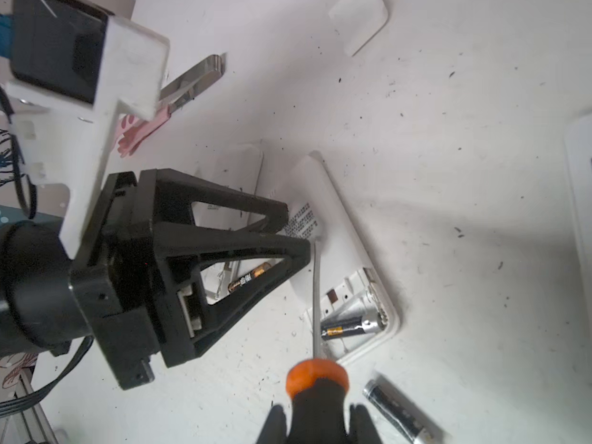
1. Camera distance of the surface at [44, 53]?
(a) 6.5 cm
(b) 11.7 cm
(b)
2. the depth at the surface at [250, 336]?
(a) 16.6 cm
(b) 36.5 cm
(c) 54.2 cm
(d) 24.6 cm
(d)
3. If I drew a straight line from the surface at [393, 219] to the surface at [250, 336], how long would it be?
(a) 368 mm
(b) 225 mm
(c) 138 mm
(c)
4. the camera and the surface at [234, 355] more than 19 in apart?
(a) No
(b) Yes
(a)
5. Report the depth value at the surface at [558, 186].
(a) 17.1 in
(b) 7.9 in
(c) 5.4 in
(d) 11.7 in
(c)
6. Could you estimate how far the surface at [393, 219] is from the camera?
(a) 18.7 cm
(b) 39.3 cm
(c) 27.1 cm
(a)
